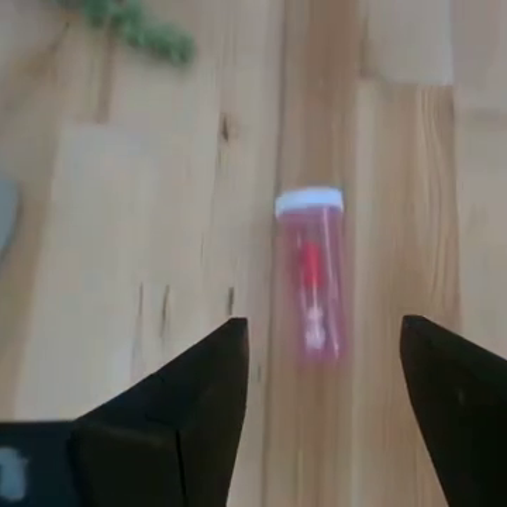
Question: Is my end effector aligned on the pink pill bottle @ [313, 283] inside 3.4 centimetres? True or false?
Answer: true

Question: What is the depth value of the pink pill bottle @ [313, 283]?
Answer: 18.9 centimetres

